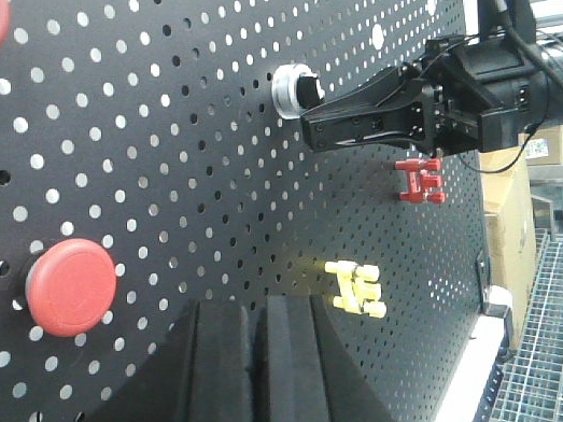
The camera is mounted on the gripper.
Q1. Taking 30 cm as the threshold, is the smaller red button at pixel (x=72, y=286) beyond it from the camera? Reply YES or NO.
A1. NO

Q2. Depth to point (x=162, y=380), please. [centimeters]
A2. 7.9 cm

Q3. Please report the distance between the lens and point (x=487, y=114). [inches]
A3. 11.9 in

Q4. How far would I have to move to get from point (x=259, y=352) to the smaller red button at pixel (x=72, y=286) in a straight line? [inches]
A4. 5.8 in

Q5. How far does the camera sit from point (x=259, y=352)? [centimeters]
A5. 9.1 cm

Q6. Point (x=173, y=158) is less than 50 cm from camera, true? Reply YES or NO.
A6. YES

